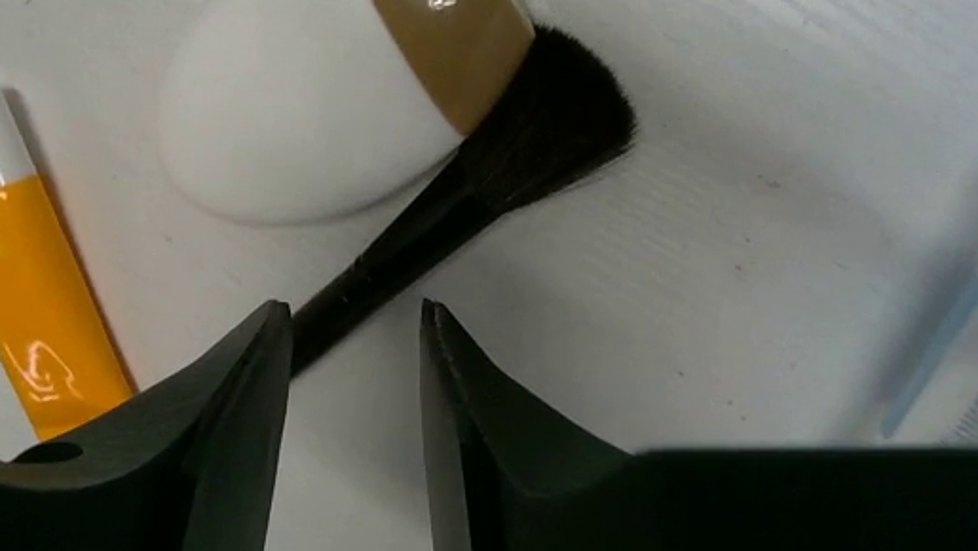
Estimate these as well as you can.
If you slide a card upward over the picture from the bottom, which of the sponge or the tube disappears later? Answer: the sponge
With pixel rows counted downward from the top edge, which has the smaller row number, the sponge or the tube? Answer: the sponge
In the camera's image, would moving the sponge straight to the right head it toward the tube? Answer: no
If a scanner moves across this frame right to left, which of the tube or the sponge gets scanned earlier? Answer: the sponge
